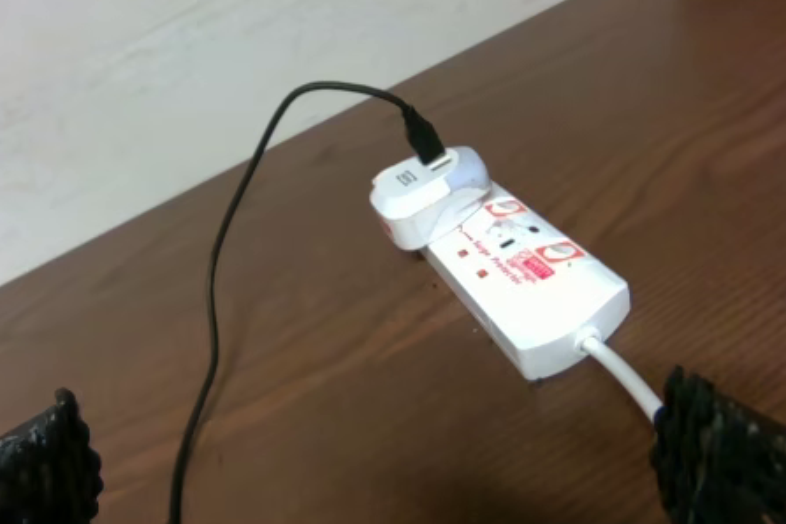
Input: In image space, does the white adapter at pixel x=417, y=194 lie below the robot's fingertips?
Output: No.
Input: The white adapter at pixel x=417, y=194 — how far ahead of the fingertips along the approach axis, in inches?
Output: About 9 in.
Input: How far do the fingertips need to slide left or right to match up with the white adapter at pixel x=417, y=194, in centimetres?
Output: Right 3 cm.
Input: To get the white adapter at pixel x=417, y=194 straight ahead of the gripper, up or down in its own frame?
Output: Down.
